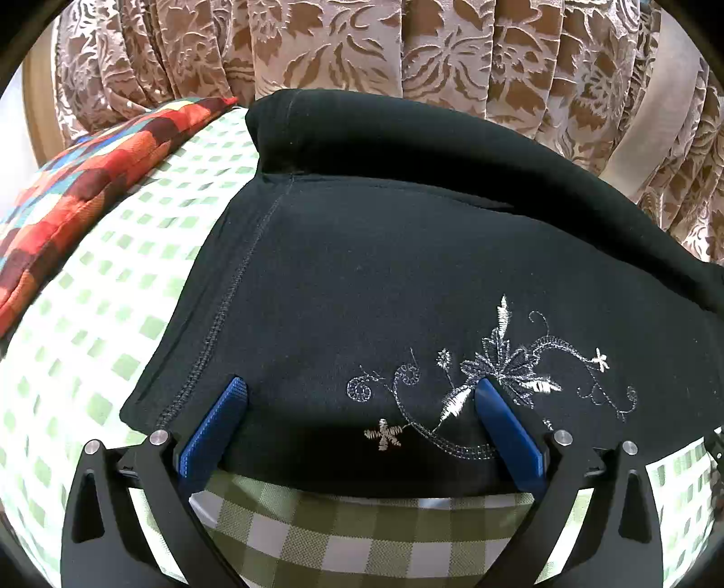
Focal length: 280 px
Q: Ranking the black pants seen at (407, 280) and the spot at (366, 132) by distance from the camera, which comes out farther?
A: The spot at (366, 132).
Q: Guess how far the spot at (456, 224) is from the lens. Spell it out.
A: Sixteen centimetres.
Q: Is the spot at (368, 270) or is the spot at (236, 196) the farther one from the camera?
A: The spot at (236, 196).
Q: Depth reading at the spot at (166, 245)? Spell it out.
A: Seventeen centimetres.
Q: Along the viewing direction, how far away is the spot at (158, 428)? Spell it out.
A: Nine centimetres.
